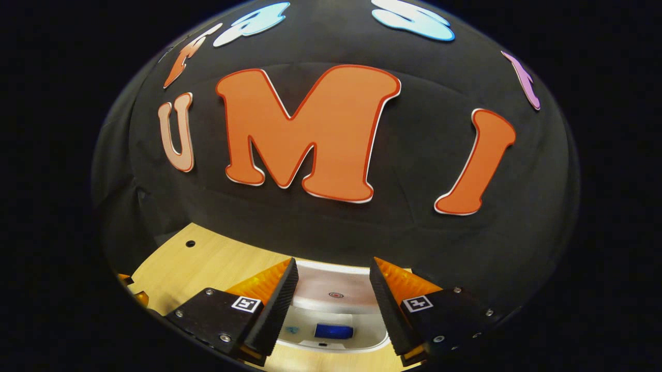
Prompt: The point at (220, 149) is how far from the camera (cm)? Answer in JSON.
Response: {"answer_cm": 30}

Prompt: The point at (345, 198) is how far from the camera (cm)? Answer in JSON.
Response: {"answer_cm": 33}

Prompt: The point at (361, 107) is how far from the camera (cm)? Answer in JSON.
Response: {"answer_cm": 22}

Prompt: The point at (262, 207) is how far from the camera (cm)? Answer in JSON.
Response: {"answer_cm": 39}

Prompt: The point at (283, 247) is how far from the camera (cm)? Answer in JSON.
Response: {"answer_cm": 48}

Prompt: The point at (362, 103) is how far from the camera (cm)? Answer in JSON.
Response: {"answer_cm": 22}

